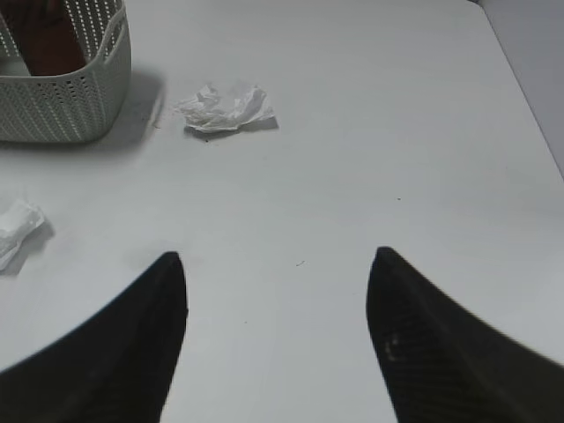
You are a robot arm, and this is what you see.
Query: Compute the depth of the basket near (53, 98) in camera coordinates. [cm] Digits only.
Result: 36
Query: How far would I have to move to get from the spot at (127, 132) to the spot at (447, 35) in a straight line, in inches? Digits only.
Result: 17
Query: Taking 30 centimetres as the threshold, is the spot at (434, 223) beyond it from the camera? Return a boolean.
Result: True
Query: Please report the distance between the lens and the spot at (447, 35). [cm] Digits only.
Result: 58
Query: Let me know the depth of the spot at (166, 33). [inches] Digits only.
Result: 22
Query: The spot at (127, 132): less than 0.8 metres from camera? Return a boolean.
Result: True
